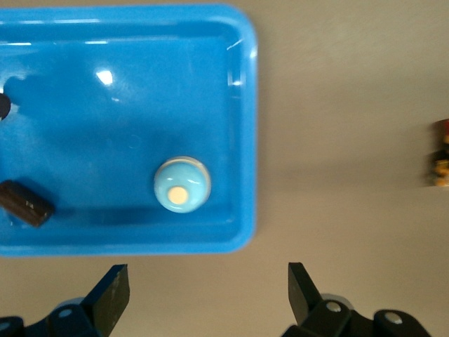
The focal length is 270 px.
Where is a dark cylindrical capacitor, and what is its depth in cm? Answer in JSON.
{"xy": [27, 202], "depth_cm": 31.0}
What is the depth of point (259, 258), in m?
0.360
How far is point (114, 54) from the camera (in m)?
0.284
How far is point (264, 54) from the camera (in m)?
0.287
